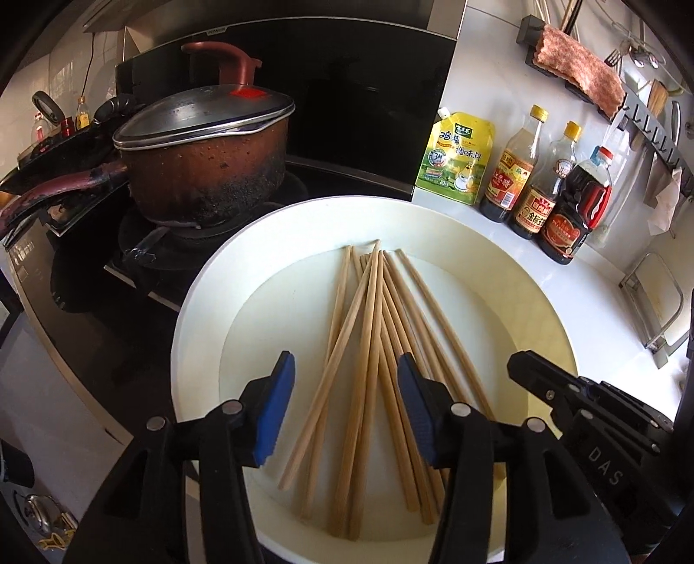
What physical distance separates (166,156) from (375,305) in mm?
213

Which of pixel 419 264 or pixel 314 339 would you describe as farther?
pixel 419 264

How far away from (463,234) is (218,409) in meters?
0.256

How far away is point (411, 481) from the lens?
133 millimetres

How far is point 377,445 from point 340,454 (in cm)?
2.5

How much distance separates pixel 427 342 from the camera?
0.689 ft

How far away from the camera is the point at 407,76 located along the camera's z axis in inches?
12.14

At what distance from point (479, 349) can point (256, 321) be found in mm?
195

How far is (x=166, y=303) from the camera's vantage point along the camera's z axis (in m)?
0.221

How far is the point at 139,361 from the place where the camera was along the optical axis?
0.584ft

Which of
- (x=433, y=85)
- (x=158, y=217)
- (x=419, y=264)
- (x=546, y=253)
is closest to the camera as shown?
(x=158, y=217)

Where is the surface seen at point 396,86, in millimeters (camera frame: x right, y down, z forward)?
(80, -327, 326)

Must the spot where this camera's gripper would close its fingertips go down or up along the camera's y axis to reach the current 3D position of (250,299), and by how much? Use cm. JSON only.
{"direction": "up", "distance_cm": 2.8}

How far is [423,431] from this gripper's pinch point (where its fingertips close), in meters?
0.061

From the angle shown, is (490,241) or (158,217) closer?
(158,217)

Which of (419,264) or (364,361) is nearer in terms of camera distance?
(364,361)

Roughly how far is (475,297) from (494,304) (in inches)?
0.90

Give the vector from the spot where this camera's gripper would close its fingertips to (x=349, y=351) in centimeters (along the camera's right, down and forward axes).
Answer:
(0.2, 1.1, 6.6)

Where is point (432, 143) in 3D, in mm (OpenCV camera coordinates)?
(162, -276, 425)

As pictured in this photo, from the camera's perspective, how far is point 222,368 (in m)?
0.171

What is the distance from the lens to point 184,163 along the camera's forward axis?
0.535ft

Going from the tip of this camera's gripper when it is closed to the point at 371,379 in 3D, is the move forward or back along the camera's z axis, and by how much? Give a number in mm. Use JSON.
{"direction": "forward", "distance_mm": 48}

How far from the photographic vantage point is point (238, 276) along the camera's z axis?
0.630ft

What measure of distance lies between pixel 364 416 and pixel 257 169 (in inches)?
8.59

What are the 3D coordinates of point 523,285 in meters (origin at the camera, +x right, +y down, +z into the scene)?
(0.171, -0.005, 0.216)

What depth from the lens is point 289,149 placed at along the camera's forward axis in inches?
18.12

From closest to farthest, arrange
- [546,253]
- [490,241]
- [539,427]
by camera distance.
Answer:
[539,427]
[490,241]
[546,253]
